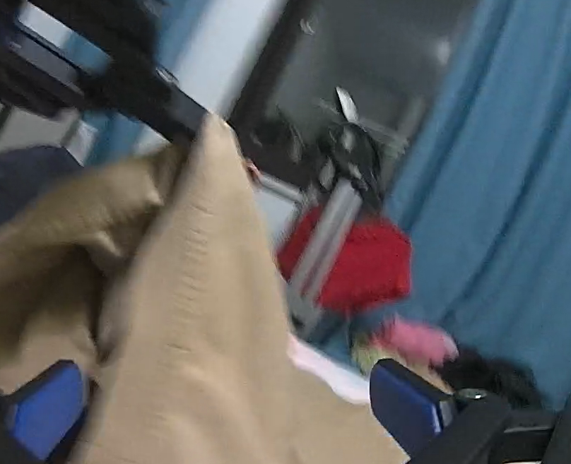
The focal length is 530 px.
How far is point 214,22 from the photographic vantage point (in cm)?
230.3

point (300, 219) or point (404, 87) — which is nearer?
point (300, 219)

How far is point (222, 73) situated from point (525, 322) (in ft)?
5.31

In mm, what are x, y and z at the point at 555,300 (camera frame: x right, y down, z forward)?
(927, 224, 1614)

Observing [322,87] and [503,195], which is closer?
[503,195]

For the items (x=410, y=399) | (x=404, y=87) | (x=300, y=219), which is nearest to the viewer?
(x=410, y=399)

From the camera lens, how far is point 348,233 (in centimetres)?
149.1

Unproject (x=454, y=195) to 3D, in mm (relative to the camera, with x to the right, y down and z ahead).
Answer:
(579, -127, 1731)

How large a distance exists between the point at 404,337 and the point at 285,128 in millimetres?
1117

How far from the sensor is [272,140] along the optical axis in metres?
2.26

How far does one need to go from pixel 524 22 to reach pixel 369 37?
717 mm

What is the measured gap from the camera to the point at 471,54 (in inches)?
69.48

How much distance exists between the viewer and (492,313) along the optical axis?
1669mm

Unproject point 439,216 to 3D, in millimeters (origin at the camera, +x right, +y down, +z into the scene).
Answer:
(524, -55, 1732)

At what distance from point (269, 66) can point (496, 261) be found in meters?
1.31

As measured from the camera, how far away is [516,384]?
1404mm

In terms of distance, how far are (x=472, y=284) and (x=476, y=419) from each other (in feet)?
5.67

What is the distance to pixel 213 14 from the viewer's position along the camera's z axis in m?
2.31

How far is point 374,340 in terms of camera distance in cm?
156.2

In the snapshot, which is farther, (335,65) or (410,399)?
(335,65)

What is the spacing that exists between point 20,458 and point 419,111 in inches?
86.60

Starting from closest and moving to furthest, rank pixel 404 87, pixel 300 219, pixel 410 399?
1. pixel 410 399
2. pixel 300 219
3. pixel 404 87

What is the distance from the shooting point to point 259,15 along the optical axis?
7.357 ft
